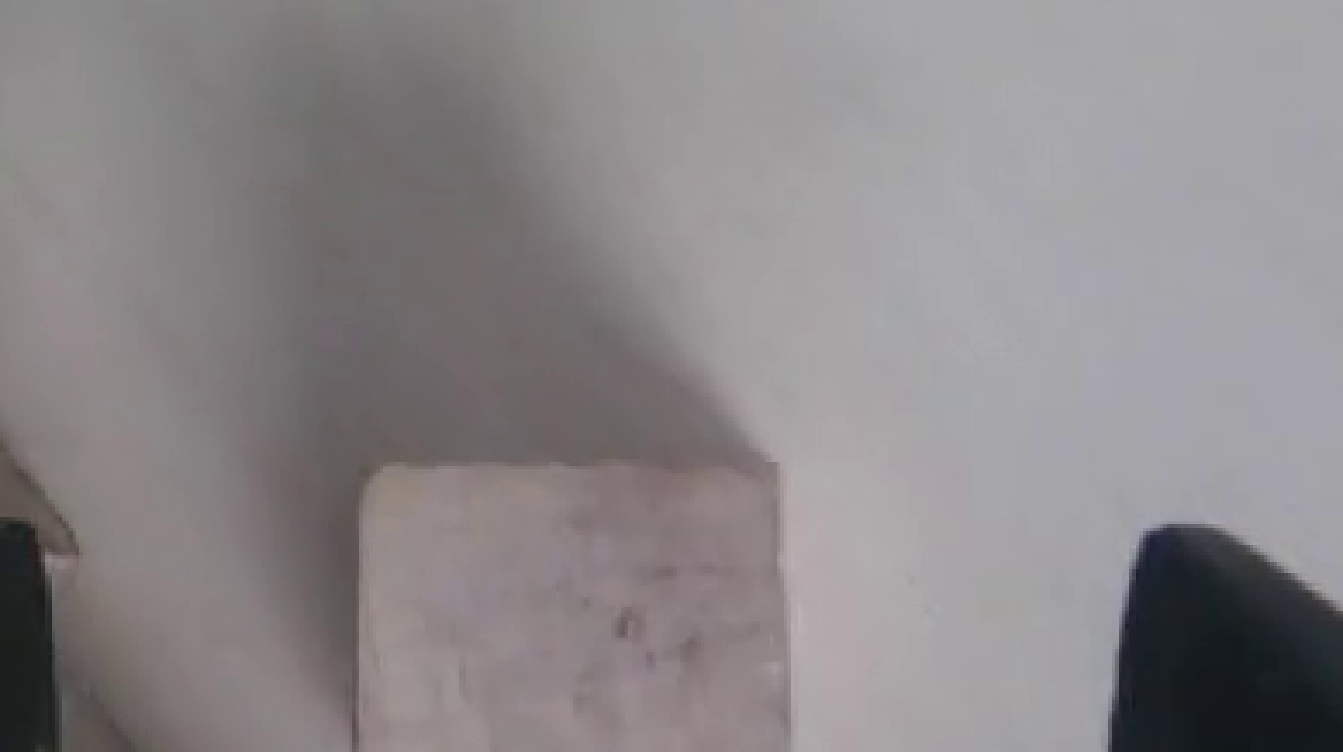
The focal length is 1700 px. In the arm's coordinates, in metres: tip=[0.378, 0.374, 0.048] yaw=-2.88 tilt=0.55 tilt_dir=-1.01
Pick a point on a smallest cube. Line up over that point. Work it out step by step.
Smallest cube: at (571, 719)
Going straight down, the gripper lands at: (625, 594)
Gap right in the picture ≈ -0.004 m
Gap up in the picture ≈ -0.010 m
Picture right, in the arm's axes = (cos(yaw), sin(yaw)) = (cos(-2.88), sin(-2.88)) = (-0.966, -0.259)
Picture up, in the arm's axes = (-sin(yaw), cos(yaw)) = (0.259, -0.966)
Move = gap right * picture right + gap up * picture up = -0.004 * (-0.966, -0.259) + (-0.010) * (0.259, -0.966) = (0.001, 0.011) m
New position = tip + move = (0.378, 0.374) + (0.001, 0.011) = (0.379, 0.385) m
Length of the move = sqrt(0.001^2 + 0.011^2) = 0.011 m
Lined up before the move (within 0.02 m)? 0.011 < 0.02, so yes
